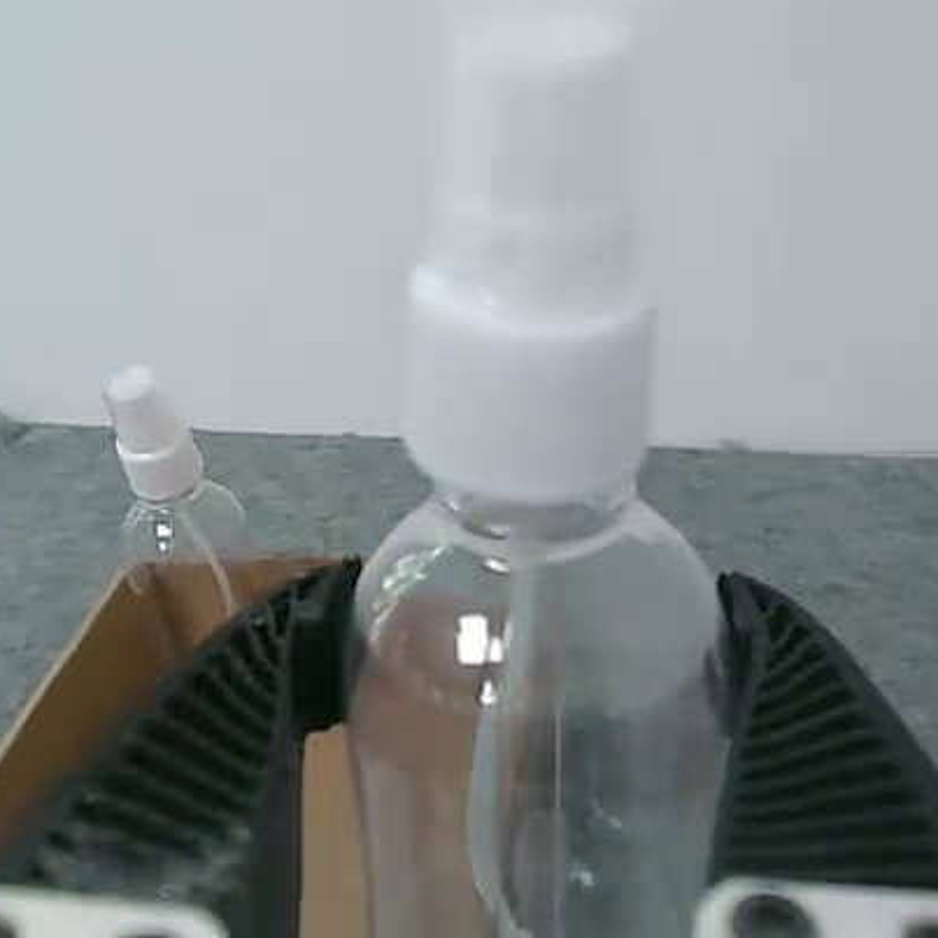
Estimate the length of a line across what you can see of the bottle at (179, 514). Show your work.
Physical size ≈ 3.7 cm
Edges: (124, 520), (242, 508)
Apparent size = √((242 - 124)² + (520 - 508)²) = 119 px
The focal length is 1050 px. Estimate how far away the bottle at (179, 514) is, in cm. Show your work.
Distance from the camera = focal length · physical size / apparent size = 1050 · 3.7 / 119 = 32.6 cm
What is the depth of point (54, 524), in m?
0.503
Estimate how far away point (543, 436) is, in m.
0.096
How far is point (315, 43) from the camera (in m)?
0.445
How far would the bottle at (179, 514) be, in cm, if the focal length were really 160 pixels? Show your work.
Distance from the camera = focal length · physical size / apparent size = 160 · 3.7 / 119 = 5.0 cm
